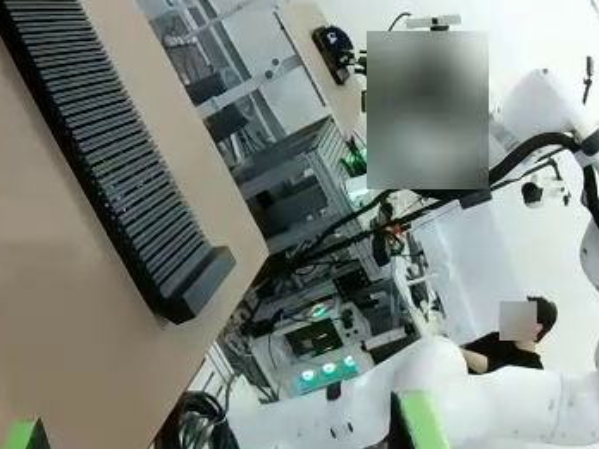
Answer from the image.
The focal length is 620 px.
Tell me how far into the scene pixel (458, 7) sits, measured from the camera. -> 3.92 m
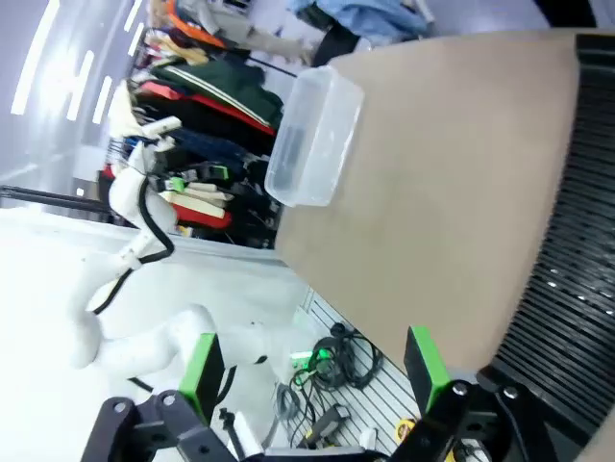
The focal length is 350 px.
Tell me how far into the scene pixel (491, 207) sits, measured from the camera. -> 0.45 m
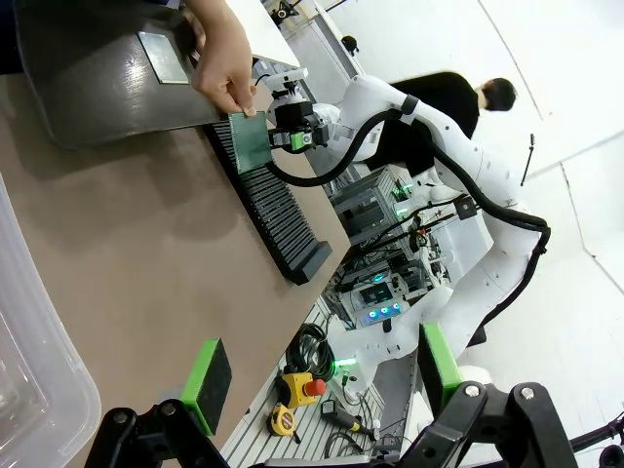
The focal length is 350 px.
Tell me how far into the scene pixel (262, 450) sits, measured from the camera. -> 0.65 m
